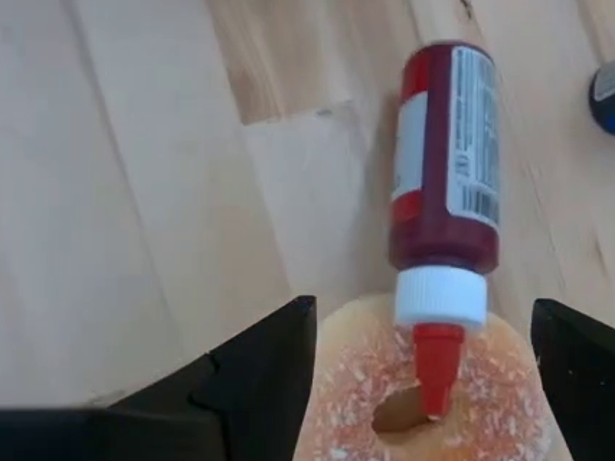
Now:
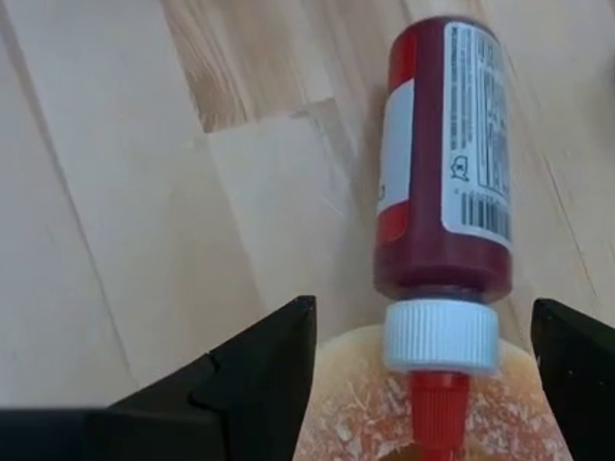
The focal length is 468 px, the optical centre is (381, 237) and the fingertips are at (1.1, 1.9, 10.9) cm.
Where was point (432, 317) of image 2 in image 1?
[435, 281]
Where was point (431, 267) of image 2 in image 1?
[436, 242]
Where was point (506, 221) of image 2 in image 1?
[496, 209]
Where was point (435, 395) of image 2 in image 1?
[436, 342]
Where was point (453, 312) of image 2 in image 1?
[451, 277]
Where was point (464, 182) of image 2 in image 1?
[465, 177]
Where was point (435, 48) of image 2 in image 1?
[444, 67]
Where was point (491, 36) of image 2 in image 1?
[489, 59]
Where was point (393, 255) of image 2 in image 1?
[405, 232]
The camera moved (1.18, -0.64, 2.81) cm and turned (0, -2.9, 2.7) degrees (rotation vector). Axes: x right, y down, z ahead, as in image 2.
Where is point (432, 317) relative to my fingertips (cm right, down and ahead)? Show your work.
In image 1: (435, 281)
Lens distortion: small
Corrected for the turn = (435, 281) rotated by (0, 2.9, -2.7) degrees = (461, 278)
Disparity in y = 278 − 317 = -39 px
Pixels from centre = 278 − 237 = 41 px
Depth = (focal length × move down − pixels from centre × move ahead) ÷ disparity = (468 × (-0.64) − 41 × 2.81) ÷ (-39) = (-299.52 − 115.21) ÷ (-39) = -414.73 ÷ (-39) = 10.6 cm
Right of the camera = (x − centre x) × depth ÷ focal length = (432 − 381) × 10.6 ÷ 468 = 1.2 cm
Down from the camera = (y − centre y) × depth ÷ focal length = (317 − 237) × 10.6 ÷ 468 = 1.8 cm
Offset = (right, down, depth) − fingertips = (1.2, 1.8, 10.6) − (1.1, 1.9, 10.9) = (0.1, -0.1, -0.3) cm
Between the fingers? yes
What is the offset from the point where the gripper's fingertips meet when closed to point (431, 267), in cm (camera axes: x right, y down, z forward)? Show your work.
In image 1: (436, 242)
Lens distortion: small
Corrected for the turn = (436, 242) rotated by (0, 2.9, -2.7) degrees = (460, 239)
Disparity in x = 460 − 431 = 29 px
Pixels from centre = 460 − 381 = 79 px
Depth = (focal length × move right − pixels from centre × move ahead) ÷ disparity = (468 × 1.18 − 79 × 2.81) ÷ 29 = (552.24 − 221.99) ÷ 29 = 330.25 ÷ 29 = 11.4 cm
Right of the camera = (x − centre x) × depth ÷ focal length = (431 − 381) × 11.4 ÷ 468 = 1.2 cm
Down from the camera = (y − centre y) × depth ÷ focal length = (267 − 237) × 11.4 ÷ 468 = 0.7 cm
Offset = (right, down, depth) − fingertips = (1.2, 0.7, 11.4) − (1.1, 1.9, 10.9) = (0.1, -1.2, 0.5) cm
Between the fingers? maybe
